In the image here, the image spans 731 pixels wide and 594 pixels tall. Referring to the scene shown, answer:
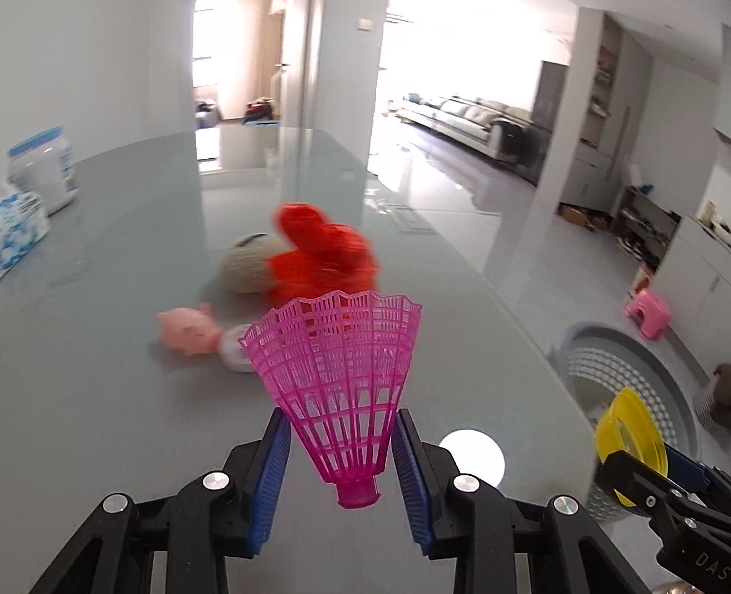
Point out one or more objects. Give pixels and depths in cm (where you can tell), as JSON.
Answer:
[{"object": "red plastic bag", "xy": [325, 261], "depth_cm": 19.9}, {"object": "basket", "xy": [619, 365], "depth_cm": 39.1}, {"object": "tissue pack", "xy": [0, 238]}, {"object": "pink toy pig", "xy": [188, 330], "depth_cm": 22.1}, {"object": "grey table", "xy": [62, 404], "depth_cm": 17.3}, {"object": "white jar", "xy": [42, 166]}]

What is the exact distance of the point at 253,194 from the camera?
0.495 metres

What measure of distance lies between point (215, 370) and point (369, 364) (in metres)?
0.170

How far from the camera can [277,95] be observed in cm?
314.9

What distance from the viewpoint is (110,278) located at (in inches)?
11.74

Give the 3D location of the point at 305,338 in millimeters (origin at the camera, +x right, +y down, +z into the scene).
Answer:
(-18, 12, 99)

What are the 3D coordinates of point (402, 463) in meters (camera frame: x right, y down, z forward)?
(0.012, 0.050, 0.094)

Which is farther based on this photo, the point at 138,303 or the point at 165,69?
the point at 165,69

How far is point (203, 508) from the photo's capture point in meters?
0.058

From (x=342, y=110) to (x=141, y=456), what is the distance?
7.643 ft

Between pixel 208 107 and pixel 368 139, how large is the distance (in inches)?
105.26

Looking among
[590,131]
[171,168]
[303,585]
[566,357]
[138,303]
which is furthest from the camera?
[590,131]

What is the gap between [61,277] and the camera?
0.290 meters

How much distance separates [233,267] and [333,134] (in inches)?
85.80

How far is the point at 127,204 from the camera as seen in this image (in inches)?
17.78

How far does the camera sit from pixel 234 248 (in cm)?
28.0

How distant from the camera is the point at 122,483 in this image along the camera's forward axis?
5.72 inches

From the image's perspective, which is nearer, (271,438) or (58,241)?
(271,438)
